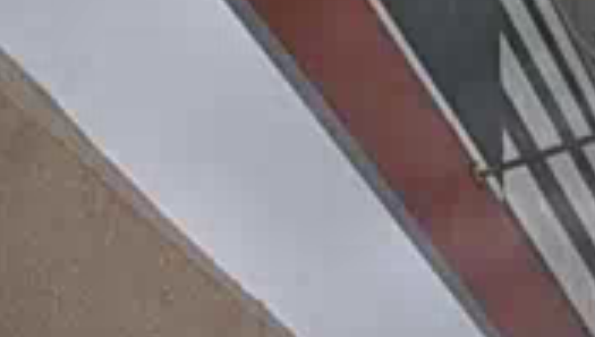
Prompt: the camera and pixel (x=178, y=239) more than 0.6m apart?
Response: no

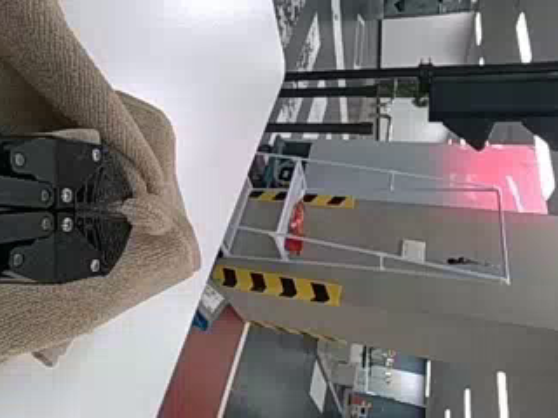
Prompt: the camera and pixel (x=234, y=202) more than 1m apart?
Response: no

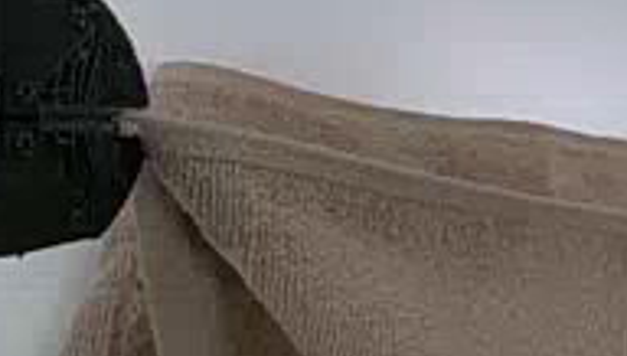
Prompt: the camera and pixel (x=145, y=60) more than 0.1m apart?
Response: yes

